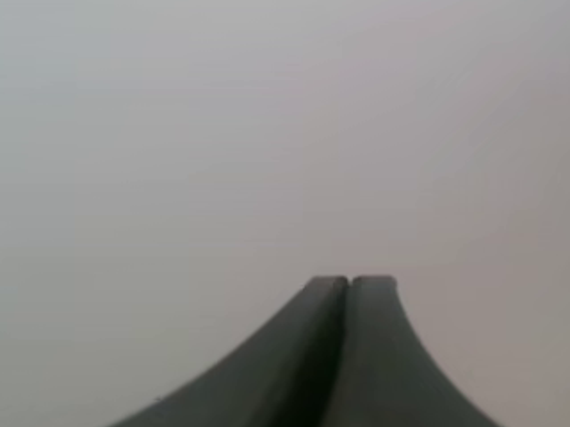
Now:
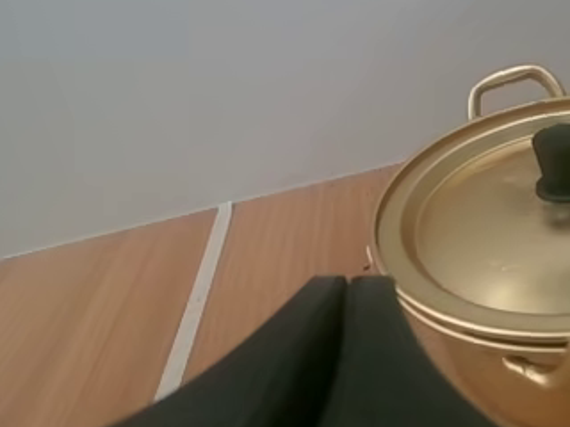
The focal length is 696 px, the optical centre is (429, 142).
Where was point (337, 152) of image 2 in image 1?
out of view
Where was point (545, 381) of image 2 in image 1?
out of view
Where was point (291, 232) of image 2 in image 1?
out of view
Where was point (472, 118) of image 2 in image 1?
out of view
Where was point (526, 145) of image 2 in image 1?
out of view
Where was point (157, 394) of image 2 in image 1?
out of view
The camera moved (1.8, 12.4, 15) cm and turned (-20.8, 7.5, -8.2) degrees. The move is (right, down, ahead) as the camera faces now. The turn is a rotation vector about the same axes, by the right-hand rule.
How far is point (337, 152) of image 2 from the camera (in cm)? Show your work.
Match in image 1: out of view, so can't triangulate
Depth ≈ 50.2 cm
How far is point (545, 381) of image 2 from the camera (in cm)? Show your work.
Match in image 1: out of view, so can't triangulate
Depth ≈ 22.9 cm
